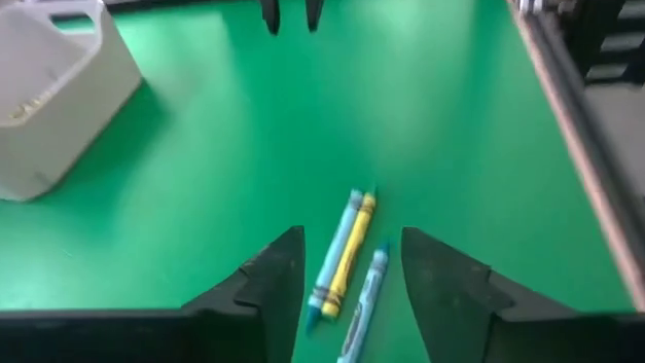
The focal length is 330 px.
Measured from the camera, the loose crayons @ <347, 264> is 18.9 centimetres away.
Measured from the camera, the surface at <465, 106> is 25.8 centimetres away.
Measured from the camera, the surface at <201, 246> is 22.1 centimetres away.
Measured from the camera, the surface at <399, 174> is 22.9 centimetres away.
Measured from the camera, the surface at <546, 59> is 27.6 centimetres away.
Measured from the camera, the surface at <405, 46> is 32.0 centimetres away.
